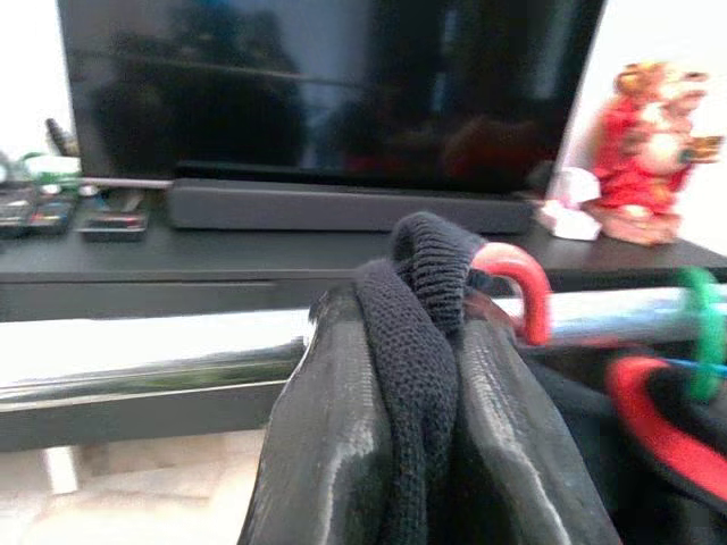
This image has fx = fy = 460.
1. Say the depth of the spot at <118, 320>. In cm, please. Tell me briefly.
From where the picture was taken, the spot at <118, 320> is about 10.0 centimeters away.
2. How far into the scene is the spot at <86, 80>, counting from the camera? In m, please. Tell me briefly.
Relative to the camera, the spot at <86, 80> sits at a depth of 0.748 meters.
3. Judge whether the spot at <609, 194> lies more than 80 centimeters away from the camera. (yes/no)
yes
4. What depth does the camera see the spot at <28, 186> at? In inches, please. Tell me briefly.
In this image, the depth of the spot at <28, 186> is roughly 33.6 inches.
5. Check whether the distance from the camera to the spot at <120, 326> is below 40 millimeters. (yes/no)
no
